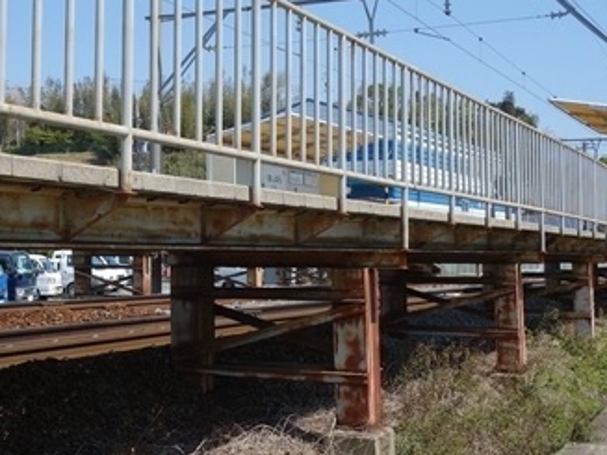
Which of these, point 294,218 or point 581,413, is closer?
point 294,218

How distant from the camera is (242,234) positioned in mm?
7590

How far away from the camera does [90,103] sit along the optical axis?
219 inches

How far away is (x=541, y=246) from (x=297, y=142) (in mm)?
7116

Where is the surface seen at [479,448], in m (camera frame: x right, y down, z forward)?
(1.65, 2.06, 10.63)

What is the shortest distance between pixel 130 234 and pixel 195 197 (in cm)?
44

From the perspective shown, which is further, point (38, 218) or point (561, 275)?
point (561, 275)

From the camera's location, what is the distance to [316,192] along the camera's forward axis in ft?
27.9

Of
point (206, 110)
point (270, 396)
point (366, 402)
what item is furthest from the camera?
point (270, 396)

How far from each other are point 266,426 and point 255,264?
144 centimetres

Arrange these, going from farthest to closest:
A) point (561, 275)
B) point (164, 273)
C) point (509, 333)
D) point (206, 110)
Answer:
point (164, 273)
point (561, 275)
point (509, 333)
point (206, 110)

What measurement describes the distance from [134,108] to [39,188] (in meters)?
0.82

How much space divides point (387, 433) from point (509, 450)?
1713 mm

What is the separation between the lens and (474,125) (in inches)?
447

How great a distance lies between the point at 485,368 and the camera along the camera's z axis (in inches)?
595

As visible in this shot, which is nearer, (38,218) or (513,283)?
(38,218)

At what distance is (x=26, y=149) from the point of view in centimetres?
551

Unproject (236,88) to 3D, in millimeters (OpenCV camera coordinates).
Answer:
(-408, -849, 6764)

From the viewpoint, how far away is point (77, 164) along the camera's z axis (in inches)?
207

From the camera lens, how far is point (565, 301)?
23242mm

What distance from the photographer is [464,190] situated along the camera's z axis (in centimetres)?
1100

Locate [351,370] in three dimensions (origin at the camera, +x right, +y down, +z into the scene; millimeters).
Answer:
(405, 1204, 9523)

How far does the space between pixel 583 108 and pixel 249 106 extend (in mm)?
20047
